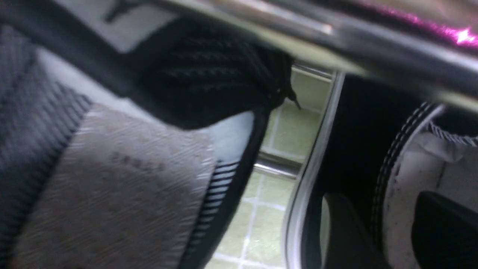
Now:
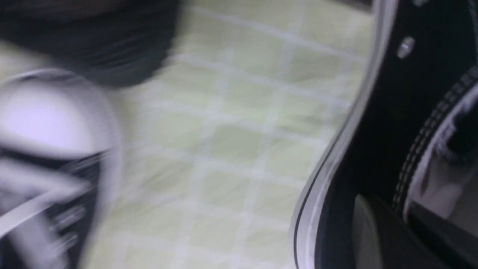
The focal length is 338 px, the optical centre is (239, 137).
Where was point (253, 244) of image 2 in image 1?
out of view
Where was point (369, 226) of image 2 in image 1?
on the gripper
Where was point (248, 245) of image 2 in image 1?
out of view
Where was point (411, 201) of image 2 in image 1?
on the gripper
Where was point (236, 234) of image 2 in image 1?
out of view
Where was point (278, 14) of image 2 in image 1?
[284, 191]
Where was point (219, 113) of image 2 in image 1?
out of view
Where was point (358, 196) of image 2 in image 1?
on the gripper
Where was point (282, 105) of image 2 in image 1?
out of view
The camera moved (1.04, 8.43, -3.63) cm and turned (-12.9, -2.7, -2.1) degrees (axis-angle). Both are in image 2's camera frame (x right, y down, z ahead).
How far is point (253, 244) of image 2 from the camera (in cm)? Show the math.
Match in image 1: out of view, so can't triangulate
Depth by eye ~ 29.5 cm
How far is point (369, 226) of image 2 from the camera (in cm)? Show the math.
Match in image 1: it moves with the camera, so can't triangulate
Depth by eye ~ 10.1 cm
